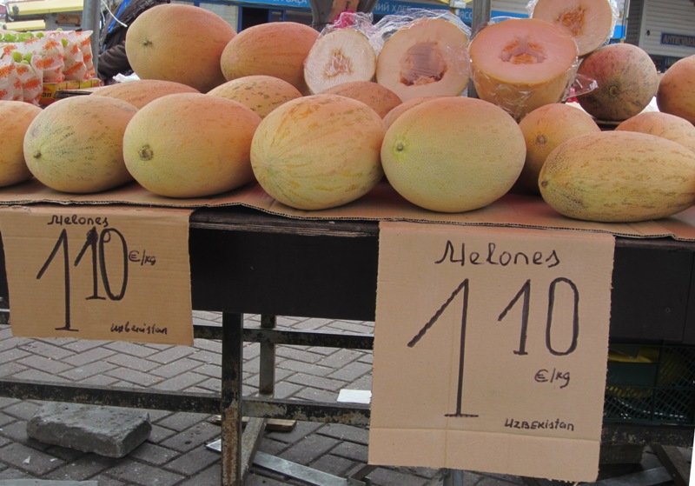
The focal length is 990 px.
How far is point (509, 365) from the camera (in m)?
1.602
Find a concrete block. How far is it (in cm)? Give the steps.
Location: (90, 429)
Opposite edges: (28, 423), (149, 432)
Size in the image = √((149 - 28)² + (432 - 423)²) = 121 px
True size ≈ 30.7 cm
Distance = focal length × true size / size in the image = 990 × 30.7 / 121 = 251.2 cm
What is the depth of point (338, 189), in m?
1.659
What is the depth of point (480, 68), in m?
1.899
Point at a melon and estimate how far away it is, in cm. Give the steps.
Location: (453, 154)
Opposite edges: (381, 159), (524, 149)
Size in the image = √((524 - 381)² + (159 - 149)²) = 143 px
True size ≈ 23.7 cm
Distance = focal length × true size / size in the image = 990 × 23.7 / 143 = 164.1 cm
